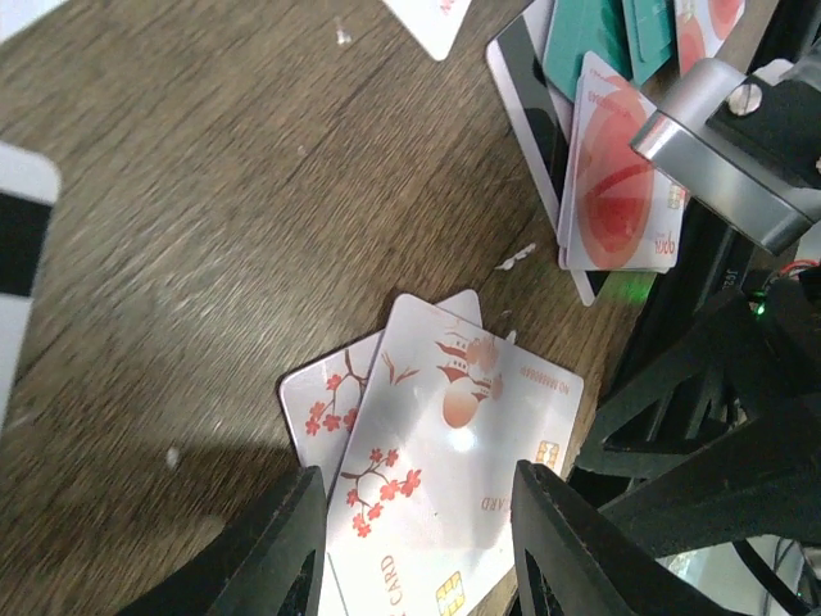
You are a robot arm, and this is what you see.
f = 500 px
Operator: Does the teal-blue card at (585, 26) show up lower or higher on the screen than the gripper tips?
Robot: Higher
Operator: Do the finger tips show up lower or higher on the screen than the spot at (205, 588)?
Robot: Higher
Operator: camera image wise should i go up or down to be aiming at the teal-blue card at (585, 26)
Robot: Up
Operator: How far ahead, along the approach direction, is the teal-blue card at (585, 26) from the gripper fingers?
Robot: 8.7cm
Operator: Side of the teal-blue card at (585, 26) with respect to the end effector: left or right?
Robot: Right
